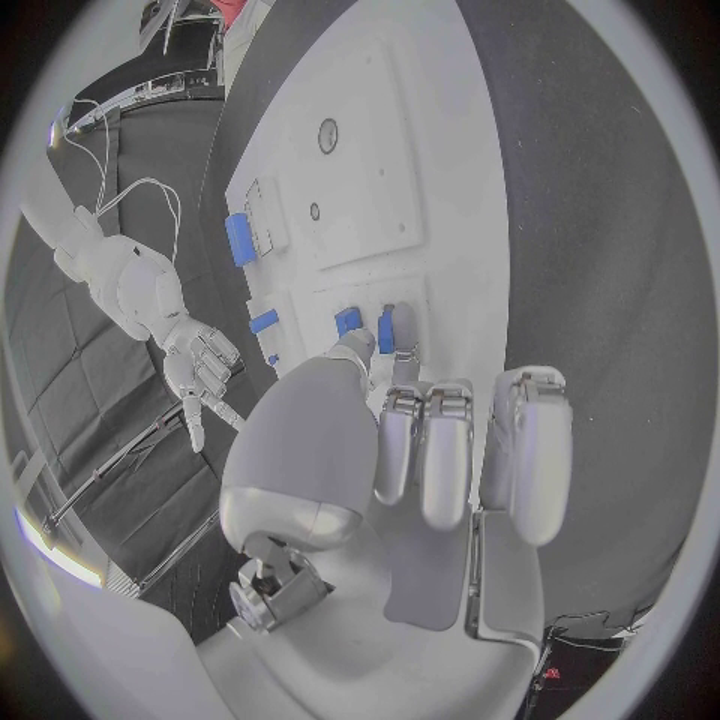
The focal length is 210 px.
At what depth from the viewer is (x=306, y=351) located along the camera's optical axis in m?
0.270

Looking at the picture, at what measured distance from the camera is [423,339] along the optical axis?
0.457ft

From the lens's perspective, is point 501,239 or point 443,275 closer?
point 501,239

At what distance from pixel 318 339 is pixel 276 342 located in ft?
0.358

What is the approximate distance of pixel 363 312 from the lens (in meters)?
0.165

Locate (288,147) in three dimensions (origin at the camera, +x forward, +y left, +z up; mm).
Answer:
(156, 75, 173)

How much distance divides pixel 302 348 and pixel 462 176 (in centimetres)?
23.8

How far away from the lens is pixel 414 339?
136 millimetres

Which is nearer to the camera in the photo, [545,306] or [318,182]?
[545,306]

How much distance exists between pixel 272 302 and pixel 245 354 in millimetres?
407

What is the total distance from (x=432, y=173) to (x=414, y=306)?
0.230 ft

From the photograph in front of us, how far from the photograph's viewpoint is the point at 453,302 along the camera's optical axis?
12.2 cm

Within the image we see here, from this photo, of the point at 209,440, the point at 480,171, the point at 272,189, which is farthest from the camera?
the point at 209,440

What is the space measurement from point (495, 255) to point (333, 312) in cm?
14.2

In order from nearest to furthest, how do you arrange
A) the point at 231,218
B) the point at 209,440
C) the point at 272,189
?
1. the point at 272,189
2. the point at 231,218
3. the point at 209,440

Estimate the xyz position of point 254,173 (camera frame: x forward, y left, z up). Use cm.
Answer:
(20.8, 14.7, 20.3)

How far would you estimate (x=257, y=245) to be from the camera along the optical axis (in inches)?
9.34

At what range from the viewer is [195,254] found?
2.538 feet

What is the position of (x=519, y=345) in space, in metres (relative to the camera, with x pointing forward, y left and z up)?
(0.105, -0.098, 0.008)

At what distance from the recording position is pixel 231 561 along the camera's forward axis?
62.9 centimetres

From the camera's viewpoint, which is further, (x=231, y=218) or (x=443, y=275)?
(x=231, y=218)

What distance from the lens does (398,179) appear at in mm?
105

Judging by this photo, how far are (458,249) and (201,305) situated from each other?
1.170 metres
